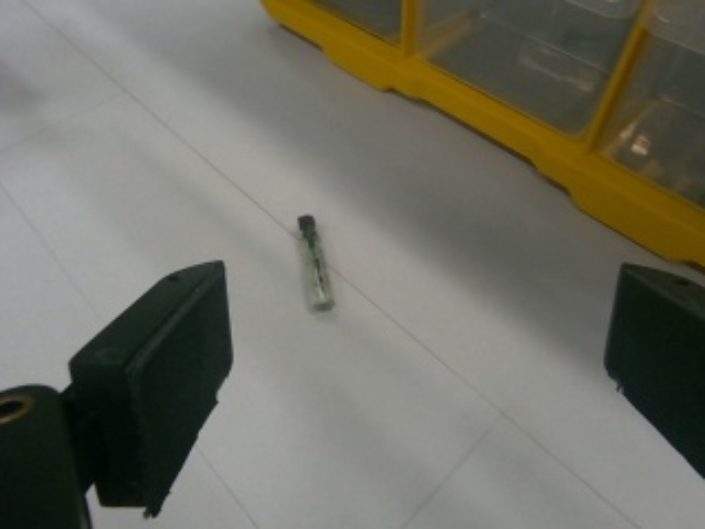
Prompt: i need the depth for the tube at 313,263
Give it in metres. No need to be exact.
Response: It's 0.23 metres away.

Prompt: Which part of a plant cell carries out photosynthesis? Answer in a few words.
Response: The chloroplast

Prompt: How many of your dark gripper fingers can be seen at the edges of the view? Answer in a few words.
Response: Two gripper fingers

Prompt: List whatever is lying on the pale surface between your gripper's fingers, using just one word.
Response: Vial

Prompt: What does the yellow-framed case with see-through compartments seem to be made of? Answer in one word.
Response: Plastic

